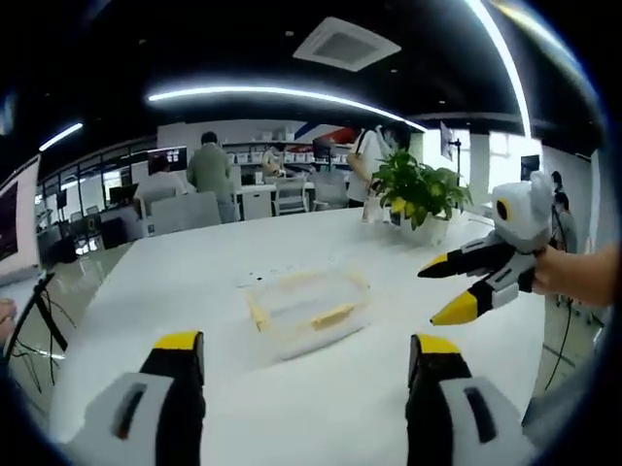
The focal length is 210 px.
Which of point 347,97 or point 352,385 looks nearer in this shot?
point 352,385

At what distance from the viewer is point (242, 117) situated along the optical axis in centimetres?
485.4

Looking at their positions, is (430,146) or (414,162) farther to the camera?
(430,146)

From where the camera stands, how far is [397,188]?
64.2cm

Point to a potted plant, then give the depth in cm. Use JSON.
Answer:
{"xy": [420, 194], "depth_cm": 59.7}

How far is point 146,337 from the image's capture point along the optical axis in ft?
0.835

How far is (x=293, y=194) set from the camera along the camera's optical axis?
321.6 centimetres

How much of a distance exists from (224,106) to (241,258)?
5.567m

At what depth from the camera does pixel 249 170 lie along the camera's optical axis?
536.5 cm

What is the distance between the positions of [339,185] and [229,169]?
1.368 meters

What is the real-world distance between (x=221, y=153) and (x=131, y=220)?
3.216 meters

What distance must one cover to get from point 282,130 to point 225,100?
6.662 feet

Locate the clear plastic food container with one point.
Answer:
[308, 309]

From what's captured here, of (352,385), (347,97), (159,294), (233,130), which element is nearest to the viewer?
(352,385)

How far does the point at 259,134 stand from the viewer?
5.299 meters

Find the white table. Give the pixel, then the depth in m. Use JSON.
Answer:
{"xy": [194, 282], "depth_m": 0.455}

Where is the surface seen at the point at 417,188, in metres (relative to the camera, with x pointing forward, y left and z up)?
(0.597, -0.365, 0.173)

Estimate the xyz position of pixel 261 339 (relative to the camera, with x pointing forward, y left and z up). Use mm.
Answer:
(295, 73, -157)

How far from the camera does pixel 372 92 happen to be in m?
3.479

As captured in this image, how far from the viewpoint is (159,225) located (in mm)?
1035
